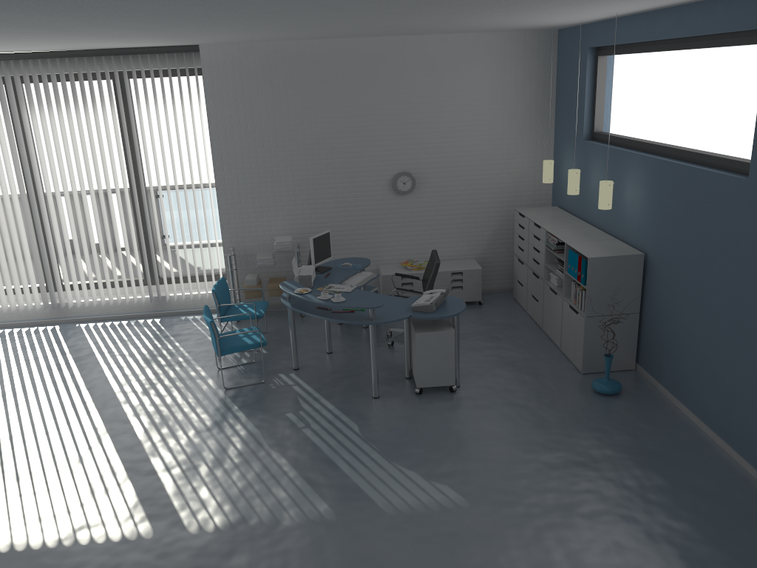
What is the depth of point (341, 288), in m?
6.584
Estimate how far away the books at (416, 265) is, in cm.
815.0
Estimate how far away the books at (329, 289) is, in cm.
657.5
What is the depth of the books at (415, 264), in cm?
815.0
